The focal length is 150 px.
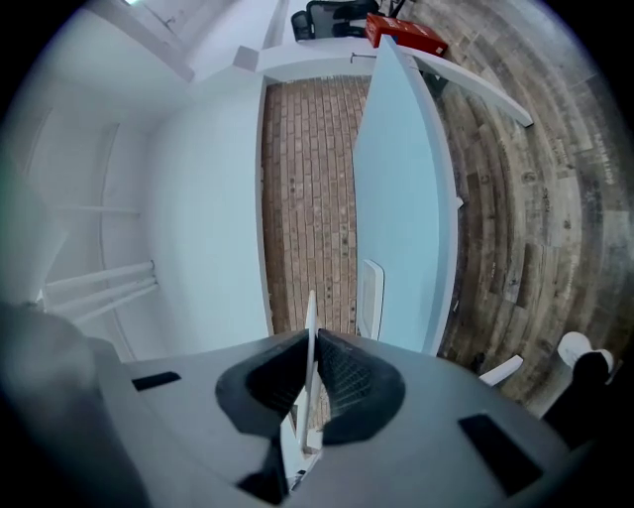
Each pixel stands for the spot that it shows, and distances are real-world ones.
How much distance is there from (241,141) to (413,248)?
126.7cm

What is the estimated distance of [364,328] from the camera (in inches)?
32.14

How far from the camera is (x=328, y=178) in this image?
0.98 metres

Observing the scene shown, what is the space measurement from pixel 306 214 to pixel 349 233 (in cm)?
32.8

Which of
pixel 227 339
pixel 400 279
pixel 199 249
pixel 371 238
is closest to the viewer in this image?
pixel 400 279

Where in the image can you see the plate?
(309,342)

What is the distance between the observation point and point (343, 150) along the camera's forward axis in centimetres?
94.0

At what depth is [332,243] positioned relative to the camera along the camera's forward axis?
1044 millimetres

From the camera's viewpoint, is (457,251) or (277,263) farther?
(277,263)

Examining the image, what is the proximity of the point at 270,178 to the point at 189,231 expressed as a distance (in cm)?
79.4

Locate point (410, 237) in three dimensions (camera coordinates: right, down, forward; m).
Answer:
(0.215, -0.045, 0.311)

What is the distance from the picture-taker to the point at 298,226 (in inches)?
41.46

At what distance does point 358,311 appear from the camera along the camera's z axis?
3.406ft

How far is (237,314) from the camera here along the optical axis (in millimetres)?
1050

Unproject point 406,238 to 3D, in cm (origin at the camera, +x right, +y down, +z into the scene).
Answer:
(21.7, -4.5, 33.0)

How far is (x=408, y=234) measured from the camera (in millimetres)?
320

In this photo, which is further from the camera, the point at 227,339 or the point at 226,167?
the point at 227,339

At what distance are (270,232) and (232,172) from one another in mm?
531
